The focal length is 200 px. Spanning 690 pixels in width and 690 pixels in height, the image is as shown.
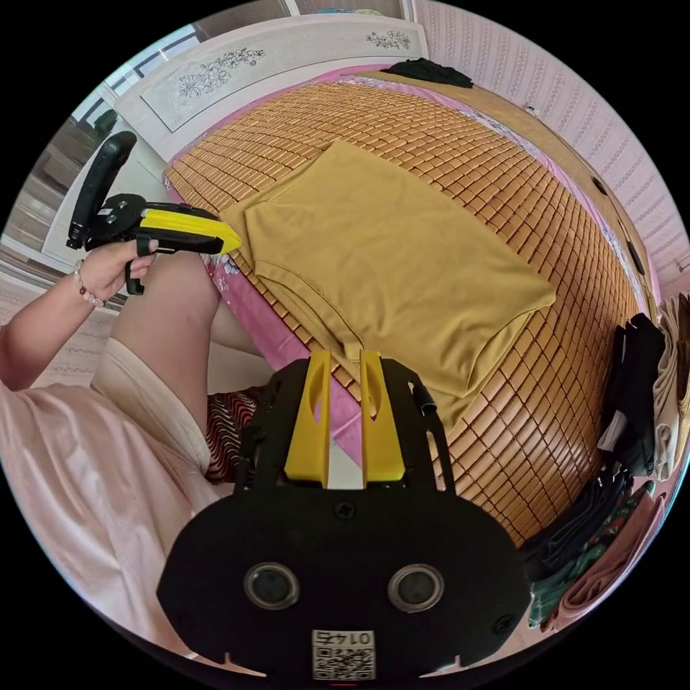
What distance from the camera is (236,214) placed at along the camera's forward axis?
0.307m

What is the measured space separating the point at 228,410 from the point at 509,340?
54.7 cm

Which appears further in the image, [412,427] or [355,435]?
[355,435]

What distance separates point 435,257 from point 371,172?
0.218 meters

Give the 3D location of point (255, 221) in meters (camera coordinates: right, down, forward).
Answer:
(-0.165, -0.240, 0.298)

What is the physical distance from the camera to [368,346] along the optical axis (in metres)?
0.257

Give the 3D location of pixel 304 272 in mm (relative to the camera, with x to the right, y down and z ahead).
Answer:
(-62, -121, 277)

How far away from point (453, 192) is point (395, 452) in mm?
443

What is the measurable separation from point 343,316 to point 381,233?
0.146 m

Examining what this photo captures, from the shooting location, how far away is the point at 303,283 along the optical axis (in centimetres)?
27.6

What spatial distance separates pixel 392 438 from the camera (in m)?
0.069

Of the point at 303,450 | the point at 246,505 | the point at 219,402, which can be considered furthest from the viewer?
the point at 219,402

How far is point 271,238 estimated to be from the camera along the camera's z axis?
29.0 centimetres

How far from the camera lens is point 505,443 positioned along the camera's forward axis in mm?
228

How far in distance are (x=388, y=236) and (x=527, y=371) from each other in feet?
0.975

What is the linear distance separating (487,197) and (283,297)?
0.439 meters

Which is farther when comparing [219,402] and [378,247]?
[219,402]

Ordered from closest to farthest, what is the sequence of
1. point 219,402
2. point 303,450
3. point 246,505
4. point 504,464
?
point 246,505 < point 303,450 < point 504,464 < point 219,402

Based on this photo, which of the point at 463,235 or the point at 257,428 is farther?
the point at 463,235

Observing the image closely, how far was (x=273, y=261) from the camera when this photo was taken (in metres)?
0.285

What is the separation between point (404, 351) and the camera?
25.4 centimetres

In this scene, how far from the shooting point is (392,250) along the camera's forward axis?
0.268m

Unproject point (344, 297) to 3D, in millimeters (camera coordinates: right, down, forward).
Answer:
(-3, -77, 267)
